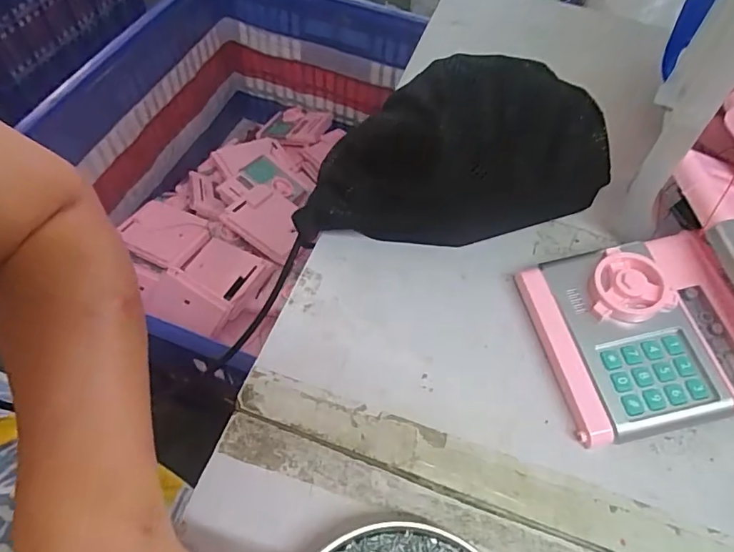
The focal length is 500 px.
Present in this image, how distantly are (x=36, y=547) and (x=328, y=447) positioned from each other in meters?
0.159

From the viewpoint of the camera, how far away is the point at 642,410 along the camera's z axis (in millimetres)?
315

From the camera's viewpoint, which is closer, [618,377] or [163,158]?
[618,377]

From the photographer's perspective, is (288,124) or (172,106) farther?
(288,124)

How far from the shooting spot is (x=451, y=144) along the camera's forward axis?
1.077ft

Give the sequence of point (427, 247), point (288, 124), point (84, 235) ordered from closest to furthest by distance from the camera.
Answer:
point (84, 235), point (427, 247), point (288, 124)

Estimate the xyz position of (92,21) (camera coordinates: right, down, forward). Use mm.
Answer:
(-786, -727, 1441)

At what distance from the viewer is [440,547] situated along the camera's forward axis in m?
0.273

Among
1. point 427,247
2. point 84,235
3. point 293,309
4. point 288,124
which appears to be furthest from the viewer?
point 288,124

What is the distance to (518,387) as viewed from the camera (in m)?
0.341

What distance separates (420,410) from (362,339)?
0.061m

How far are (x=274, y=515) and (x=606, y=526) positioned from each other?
0.194 meters

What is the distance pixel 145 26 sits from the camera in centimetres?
100.1

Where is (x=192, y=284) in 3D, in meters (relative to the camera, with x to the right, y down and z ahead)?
(-0.304, 0.016, 0.878)

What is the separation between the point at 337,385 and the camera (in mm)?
329

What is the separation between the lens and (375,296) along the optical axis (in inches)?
14.57

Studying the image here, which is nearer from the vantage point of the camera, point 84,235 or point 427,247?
point 84,235

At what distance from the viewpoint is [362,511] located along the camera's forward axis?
299 mm

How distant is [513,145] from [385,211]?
0.100 m

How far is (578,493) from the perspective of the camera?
30.5 cm

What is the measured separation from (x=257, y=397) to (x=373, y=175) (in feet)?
0.559

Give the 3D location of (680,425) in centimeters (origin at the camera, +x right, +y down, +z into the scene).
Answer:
(19.5, 9.3, 31.4)

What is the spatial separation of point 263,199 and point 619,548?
87.5 cm
